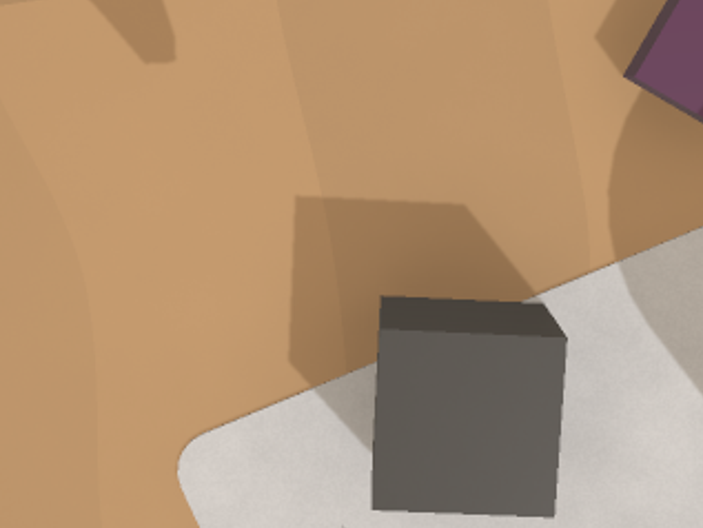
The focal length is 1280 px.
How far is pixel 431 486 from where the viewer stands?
260mm

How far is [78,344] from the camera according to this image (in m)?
0.297

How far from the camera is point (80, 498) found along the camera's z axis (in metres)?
0.302

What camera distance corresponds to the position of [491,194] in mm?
289

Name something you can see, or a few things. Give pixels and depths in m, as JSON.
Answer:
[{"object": "block", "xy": [466, 407], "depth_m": 0.258}]

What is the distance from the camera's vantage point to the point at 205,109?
28.8 cm

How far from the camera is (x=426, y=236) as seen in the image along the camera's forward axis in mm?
291
